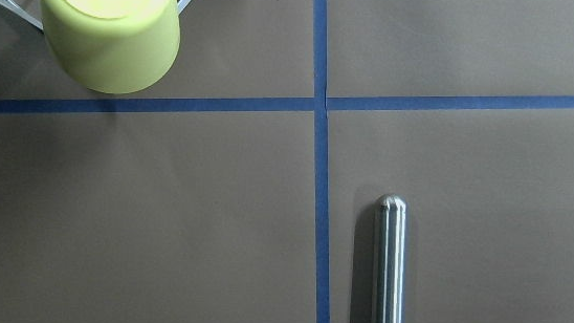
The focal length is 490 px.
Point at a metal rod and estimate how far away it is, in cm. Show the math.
Location: (391, 213)
Edges: (373, 307), (403, 308)
Apparent span = sqrt((403 - 373)**2 + (308 - 307)**2) = 30 px
True span ~ 2.1 cm
Distance = focal length * true span / apparent span = 490 * 2.1 / 30 = 34.3 cm
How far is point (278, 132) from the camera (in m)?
0.364
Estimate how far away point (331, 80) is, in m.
0.364
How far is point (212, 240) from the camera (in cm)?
36.3
